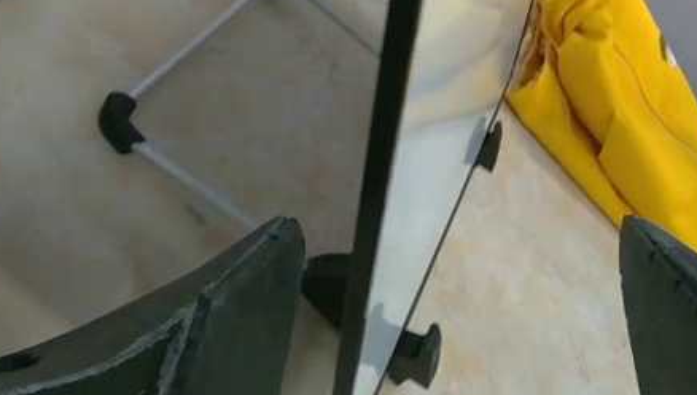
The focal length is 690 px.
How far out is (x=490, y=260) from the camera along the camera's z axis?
1.295ft

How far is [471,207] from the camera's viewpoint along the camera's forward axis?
1.331ft

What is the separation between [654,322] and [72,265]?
0.195m

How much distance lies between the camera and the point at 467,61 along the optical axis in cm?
20.4

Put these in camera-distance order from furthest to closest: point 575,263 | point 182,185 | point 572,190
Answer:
point 572,190
point 575,263
point 182,185

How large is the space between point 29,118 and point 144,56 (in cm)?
6.0

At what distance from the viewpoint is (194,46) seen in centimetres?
32.4

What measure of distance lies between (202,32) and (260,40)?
33 mm

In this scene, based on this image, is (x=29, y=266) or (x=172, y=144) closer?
(x=29, y=266)

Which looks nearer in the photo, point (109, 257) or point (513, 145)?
point (109, 257)

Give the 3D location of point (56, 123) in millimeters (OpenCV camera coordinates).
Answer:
(-104, -28, 266)

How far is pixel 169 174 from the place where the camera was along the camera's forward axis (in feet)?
0.937

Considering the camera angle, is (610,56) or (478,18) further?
(610,56)

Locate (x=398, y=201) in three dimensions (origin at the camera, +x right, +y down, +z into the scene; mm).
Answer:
(12, 1, 163)

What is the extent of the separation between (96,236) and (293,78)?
0.138 metres

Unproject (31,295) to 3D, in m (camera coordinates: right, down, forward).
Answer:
(-0.098, 0.030, 0.236)

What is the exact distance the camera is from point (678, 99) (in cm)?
63.6

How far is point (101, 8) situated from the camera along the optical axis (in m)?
0.301

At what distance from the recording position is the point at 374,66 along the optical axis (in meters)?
0.408

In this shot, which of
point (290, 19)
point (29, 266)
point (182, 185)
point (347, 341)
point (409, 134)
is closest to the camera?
point (409, 134)

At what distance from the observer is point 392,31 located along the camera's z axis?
120 mm

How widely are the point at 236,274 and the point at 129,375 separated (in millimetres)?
37

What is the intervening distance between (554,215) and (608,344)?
0.300 feet
